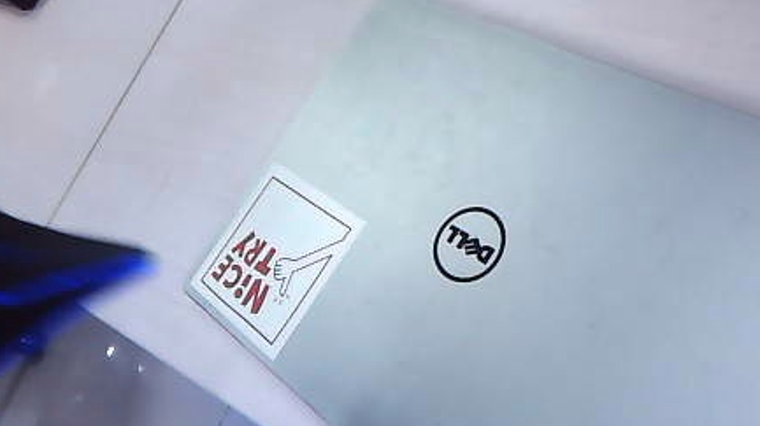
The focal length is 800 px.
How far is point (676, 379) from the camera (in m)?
0.334
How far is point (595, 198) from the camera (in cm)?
38.1
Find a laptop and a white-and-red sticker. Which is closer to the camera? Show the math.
Laptop: at (560, 283), depth ≈ 37.3 cm
White-and-red sticker: at (288, 239), depth ≈ 46.2 cm
Comparison: 37.3 < 46.2
Closer to the camera: laptop
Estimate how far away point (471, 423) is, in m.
0.369
